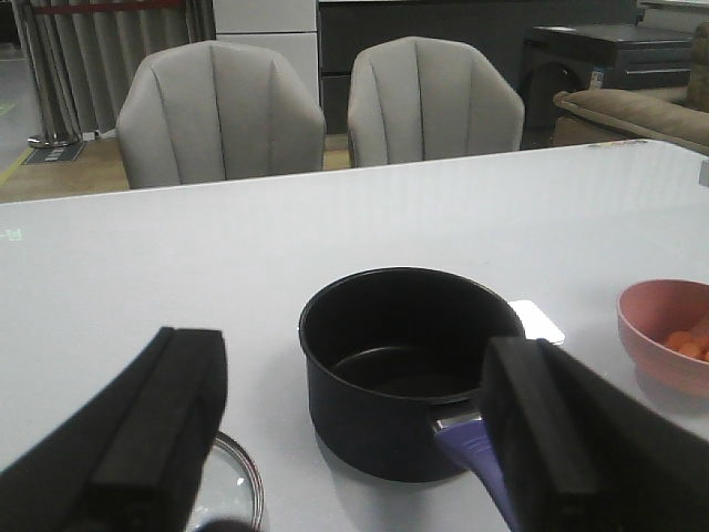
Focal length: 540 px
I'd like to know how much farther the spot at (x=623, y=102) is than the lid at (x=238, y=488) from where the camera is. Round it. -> Something like 141 cm.
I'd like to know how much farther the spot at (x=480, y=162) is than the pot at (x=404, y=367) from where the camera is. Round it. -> Something like 52 cm.
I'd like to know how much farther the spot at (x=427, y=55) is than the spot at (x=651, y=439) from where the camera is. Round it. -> Something like 138 cm.
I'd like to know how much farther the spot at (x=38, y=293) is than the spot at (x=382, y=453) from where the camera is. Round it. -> Something like 26 cm.
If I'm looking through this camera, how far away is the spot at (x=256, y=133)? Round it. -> Maybe 138 cm.
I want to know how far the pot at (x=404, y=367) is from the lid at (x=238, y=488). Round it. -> 18 cm or so.
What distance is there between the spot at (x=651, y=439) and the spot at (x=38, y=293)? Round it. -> Around 69 cm, point to point.
